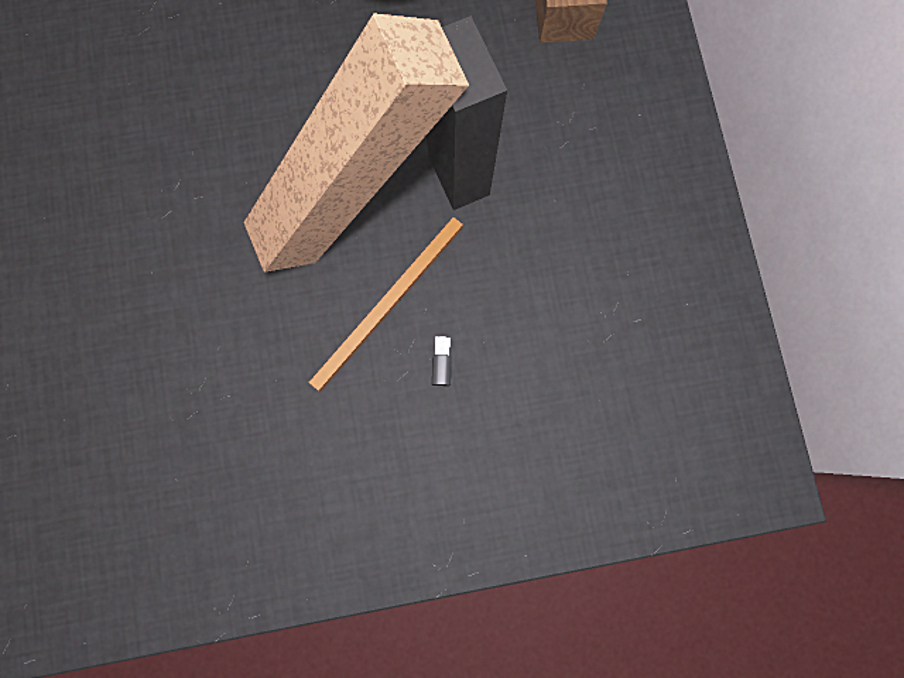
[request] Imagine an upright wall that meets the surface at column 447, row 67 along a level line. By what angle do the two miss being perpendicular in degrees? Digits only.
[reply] 36
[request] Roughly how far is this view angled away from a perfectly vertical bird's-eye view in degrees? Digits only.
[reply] 9
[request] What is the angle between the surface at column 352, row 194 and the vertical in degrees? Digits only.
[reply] 0
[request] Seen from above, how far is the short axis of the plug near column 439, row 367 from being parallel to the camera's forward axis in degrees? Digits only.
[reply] 88
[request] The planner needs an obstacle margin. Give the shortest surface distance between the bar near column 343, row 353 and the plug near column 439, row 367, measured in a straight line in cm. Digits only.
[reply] 4
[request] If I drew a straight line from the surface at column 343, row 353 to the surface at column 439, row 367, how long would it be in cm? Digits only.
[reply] 8
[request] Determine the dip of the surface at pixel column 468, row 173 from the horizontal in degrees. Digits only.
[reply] 90
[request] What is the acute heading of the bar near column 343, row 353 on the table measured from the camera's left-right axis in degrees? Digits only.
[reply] 50
